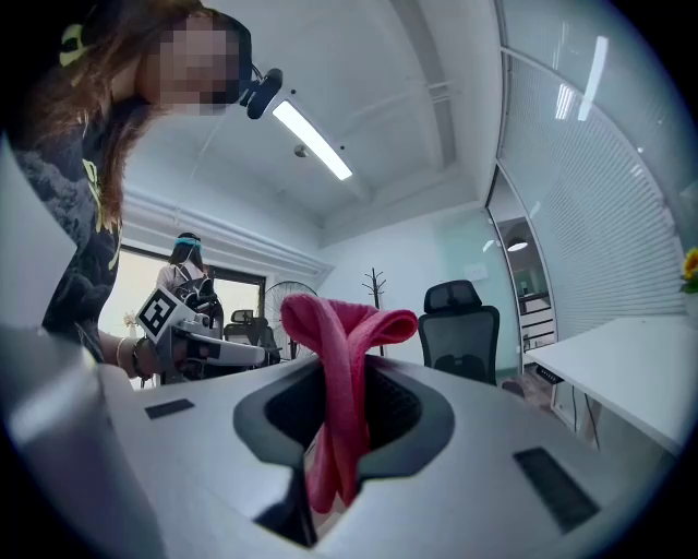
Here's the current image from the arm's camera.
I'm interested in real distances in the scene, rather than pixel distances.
The direct distance between the spot at pixel (249, 189) and the spot at pixel (420, 263) works out to 2.93 meters.
Relative to the camera, the spot at pixel (420, 263) sits at a depth of 2.32 meters.
From the viewpoint of this photo, the spot at pixel (249, 189) is 2.22 meters away.
The distance from the camera to the spot at pixel (459, 214) is 2.10 meters.
